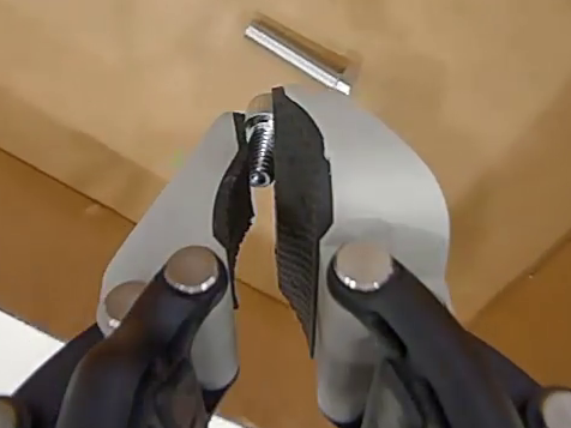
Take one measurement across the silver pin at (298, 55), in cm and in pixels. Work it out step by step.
Actual span ≈ 4.0 cm
Edges: (248, 24), (351, 89)
Apparent span = √((351 - 248)² + (89 - 24)²) = 122 px
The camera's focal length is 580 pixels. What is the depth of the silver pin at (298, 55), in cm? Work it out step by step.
Depth = focal length · actual span / apparent span = 580 · 4.0 / 122 = 19.0 cm
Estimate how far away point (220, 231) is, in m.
0.10
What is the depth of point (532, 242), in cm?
21.7
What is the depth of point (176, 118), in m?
0.21
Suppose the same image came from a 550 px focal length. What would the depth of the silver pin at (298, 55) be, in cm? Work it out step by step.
Depth = focal length · actual span / apparent span = 550 · 4.0 / 122 = 18.0 cm
